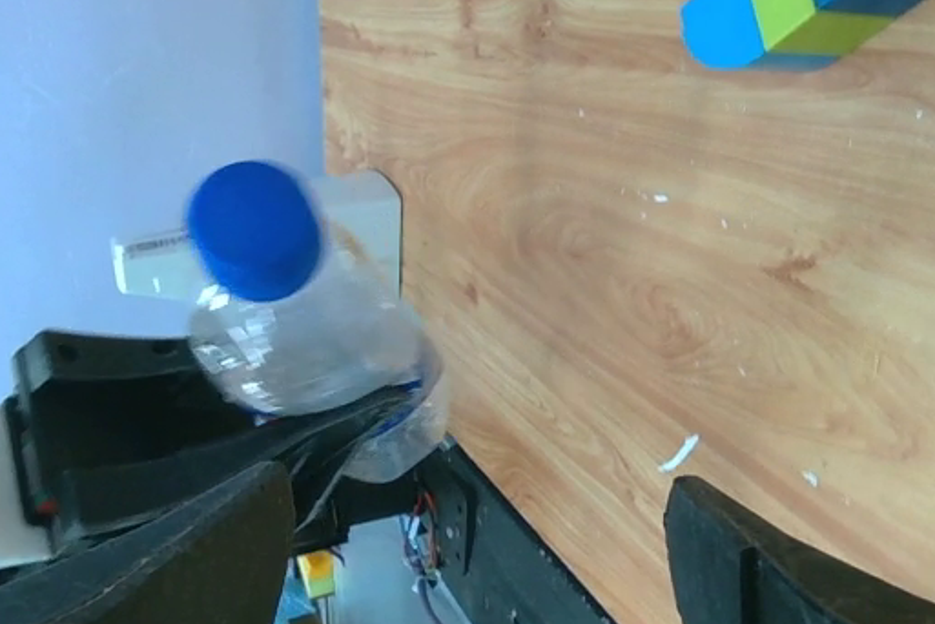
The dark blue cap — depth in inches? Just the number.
7.0
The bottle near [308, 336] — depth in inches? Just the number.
8.6
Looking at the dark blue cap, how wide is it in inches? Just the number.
1.1
